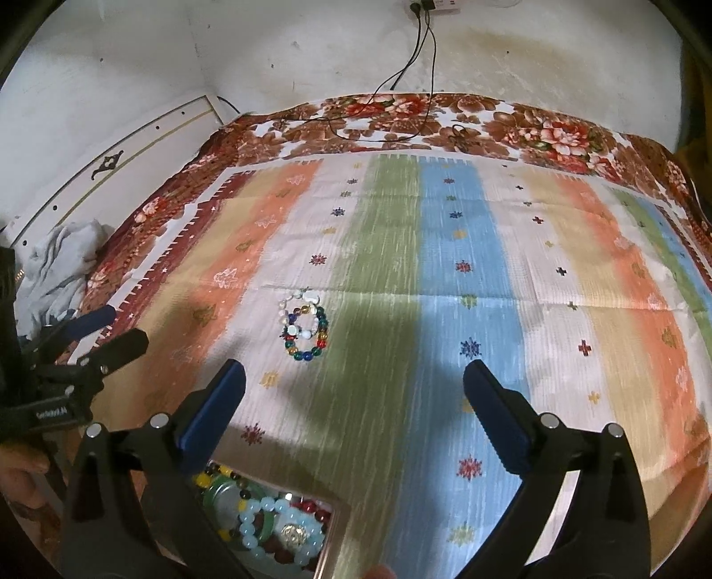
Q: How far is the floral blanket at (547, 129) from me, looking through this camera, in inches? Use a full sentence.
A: From the viewpoint of this photo, the floral blanket at (547, 129) is 22.6 inches away.
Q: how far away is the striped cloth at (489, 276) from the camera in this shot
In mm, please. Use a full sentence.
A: The distance from the camera to the striped cloth at (489, 276) is 308 millimeters.
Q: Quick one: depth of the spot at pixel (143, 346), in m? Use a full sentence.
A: The estimated depth of the spot at pixel (143, 346) from the camera is 0.131 meters.
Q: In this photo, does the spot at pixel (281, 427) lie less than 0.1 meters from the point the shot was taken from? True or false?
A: False.
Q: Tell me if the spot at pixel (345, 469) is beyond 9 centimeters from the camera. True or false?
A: True.
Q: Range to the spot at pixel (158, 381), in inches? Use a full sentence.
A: The distance between the lens and the spot at pixel (158, 381) is 9.9 inches.
